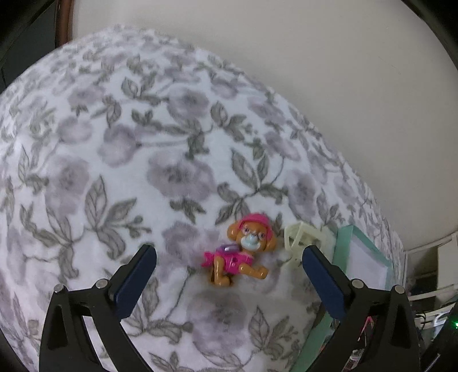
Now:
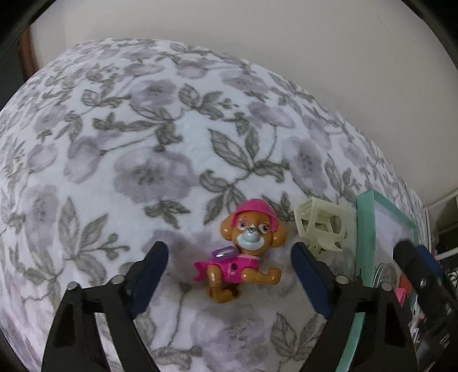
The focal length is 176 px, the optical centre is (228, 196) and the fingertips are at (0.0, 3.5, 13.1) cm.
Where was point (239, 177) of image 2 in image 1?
[248, 194]
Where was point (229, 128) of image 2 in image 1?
[247, 152]
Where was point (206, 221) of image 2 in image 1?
[217, 222]
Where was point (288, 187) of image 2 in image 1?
[284, 209]
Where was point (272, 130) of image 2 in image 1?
[281, 160]
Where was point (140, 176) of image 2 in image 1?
[170, 174]
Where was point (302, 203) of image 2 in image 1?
[292, 224]
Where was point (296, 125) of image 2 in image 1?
[301, 159]
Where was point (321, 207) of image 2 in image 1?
[306, 231]
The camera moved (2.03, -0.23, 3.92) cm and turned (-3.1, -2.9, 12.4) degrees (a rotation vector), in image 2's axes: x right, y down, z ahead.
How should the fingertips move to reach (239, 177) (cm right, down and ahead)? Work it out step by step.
Same point in image 1: (248, 194)
Lens distortion: small
Corrected for the turn = (248, 194) rotated by (3.1, 2.9, -12.4) degrees = (255, 179)
Parallax in x = 255 − 239 = 16 px
Pixels from centre = 255 − 228 = 27 px
Depth = (focal length × move right − pixels from centre × move ahead) / parallax = (176 × 2.03 − 27 × 3.92) / 16 = (357.28 − 105.84) / 16 = 251.44 / 16 = 15.7 cm
Right of the camera = (x − centre x) × depth / focal length = (239 − 228) × 15.7 / 176 = 1.0 cm
Down from the camera = (y − centre y) × depth / focal length = (177 − 196) × 15.7 / 176 = -1.7 cm
From the fingertips = (right, down, depth) − fingertips = (1.0, -1.7, 15.7) − (0.0, 3.5, 13.1) = (1.0, -5.2, 2.6) cm
Would the fingertips close on that exact spot? no
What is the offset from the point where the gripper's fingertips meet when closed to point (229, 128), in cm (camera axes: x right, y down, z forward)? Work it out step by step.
Same point in image 1: (247, 152)
Lens distortion: small
Corrected for the turn = (247, 152) rotated by (3.1, 2.9, -12.4) degrees = (245, 137)
Parallax in x = 245 − 229 = 16 px
Pixels from centre = 245 − 228 = 17 px
Depth = (focal length × move right − pixels from centre × move ahead) / parallax = (176 × 2.03 − 17 × 3.92) / 16 = (357.28 − 66.64) / 16 = 290.64 / 16 = 18.2 cm
Right of the camera ≈ 0.2 cm
Down from the camera ≈ -7.3 cm
From the fingertips = (right, down, depth) − fingertips = (0.2, -7.3, 18.2) − (0.0, 3.5, 13.1) = (0.2, -10.8, 5.1) cm
Would the fingertips close on that exact spot? no
